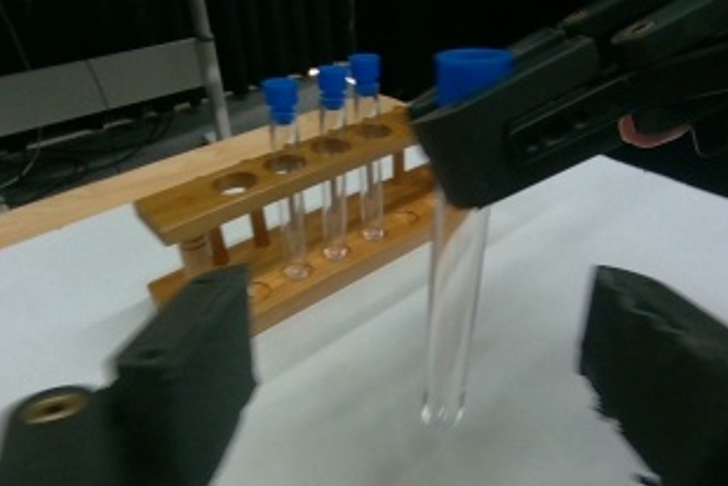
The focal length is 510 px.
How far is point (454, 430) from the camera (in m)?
0.24
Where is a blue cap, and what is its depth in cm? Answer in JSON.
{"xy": [473, 69], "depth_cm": 11.0}
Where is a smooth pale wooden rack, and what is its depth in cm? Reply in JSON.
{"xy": [186, 212], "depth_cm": 23.0}
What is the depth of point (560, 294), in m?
0.31
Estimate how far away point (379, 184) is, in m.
0.32
